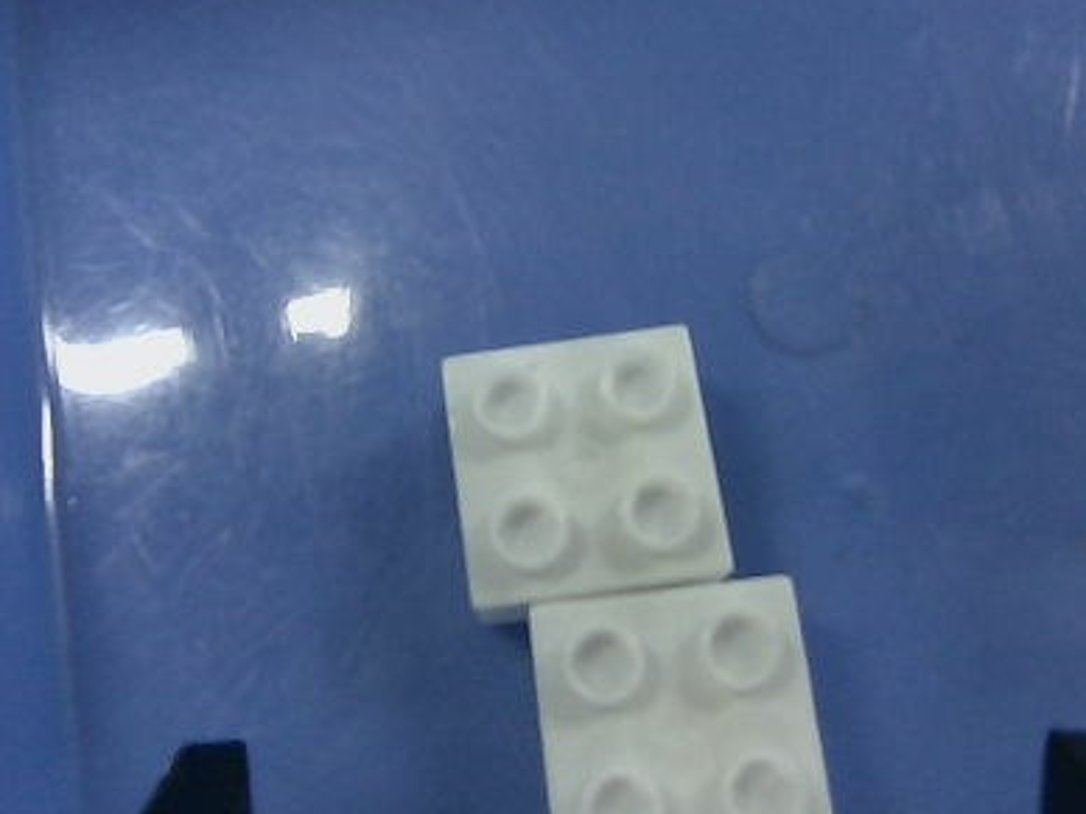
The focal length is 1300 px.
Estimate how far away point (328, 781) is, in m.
0.169
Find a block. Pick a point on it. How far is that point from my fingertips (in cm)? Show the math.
Where the fingertips would meet: at (638, 767), depth ≈ 16.0 cm
Block: at (583, 465), depth ≈ 16.3 cm
Forward = object depth − fingertip depth = 16.3 − 16.0 = 0.3 cm
Right of the fingertips ≈ -0.7 cm
Down from the fingertips ≈ -3.7 cm
Total distance = √(forward² + right² + down²) = √(0.3² + (-0.7)² + (-3.7)²) = 3.8 cm
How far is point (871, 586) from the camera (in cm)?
17.7
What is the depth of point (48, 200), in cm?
19.7
